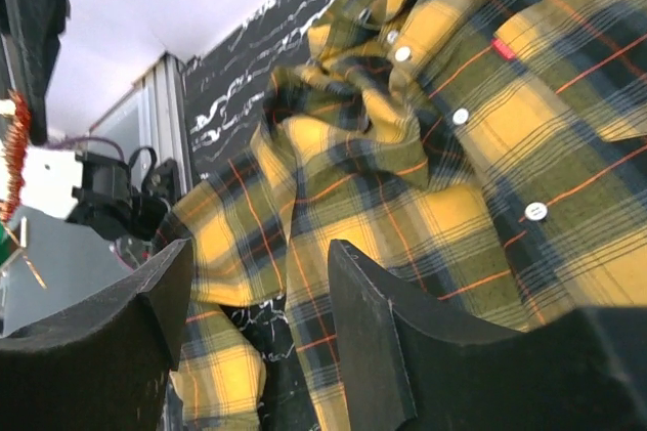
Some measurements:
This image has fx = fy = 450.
If the goal is to move the gripper toward the white snap seen at <537, 210>, is the correct sideways direction left or right?
Right.

Judging by the picture, is the gripper right of the plaid garment seen at <492, 97> or left of it?
Left.

If someone slid the white snap seen at <537, 210> over to the plaid garment seen at <492, 97>, would it travel up or down in the frame?
Up.

